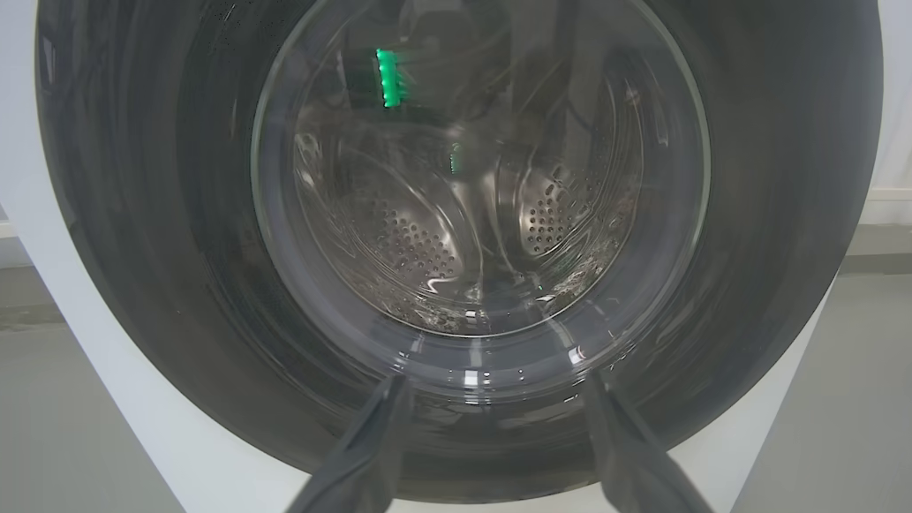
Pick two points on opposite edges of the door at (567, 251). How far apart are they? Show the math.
Physical size ≈ 46.3 cm
Edges: (78, 251), (845, 251)
Size in pixels = 845 - 78 = 767 px
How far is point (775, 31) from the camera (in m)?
0.218
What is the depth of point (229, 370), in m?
0.288
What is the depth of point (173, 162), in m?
0.232
